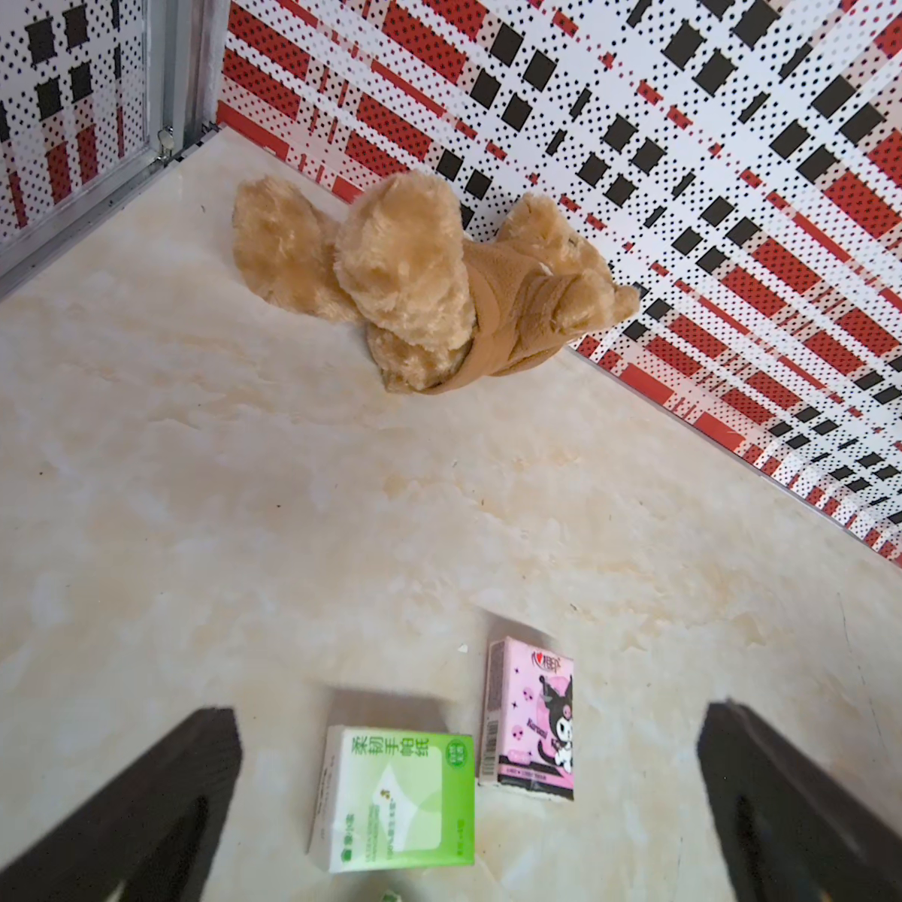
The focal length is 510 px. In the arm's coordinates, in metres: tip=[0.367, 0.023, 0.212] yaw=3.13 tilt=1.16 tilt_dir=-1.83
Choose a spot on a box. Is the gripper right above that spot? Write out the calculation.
Box: pixel (397, 778)
Spot straight below the gripper: (263, 792)
Gap right in the image ≈ 0.056 m
Gap up in the image ≈ 0.005 m
Image right, in the arm's axes = (cos(yaw), sin(yaw)) = (cos(3.13), sin(3.13)) = (-1.000, 0.012)
Image up, in the arm's axes = (-sin(yaw), cos(yaw)) = (-0.012, -1.000)
Move = gap right * image right + gap up * image up = 0.056 * (-1.000, 0.012) + 0.005 * (-0.012, -1.000) = (-0.056, -0.004) m
New position = tip + move = (0.367, 0.023) + (-0.056, -0.004) = (0.311, 0.019) m
Distance to move = sqrt((-0.056)^2 + (-0.004)^2) = 0.056 m
Lined up (within 0.02 m)? 0.056 >= 0.02, so no
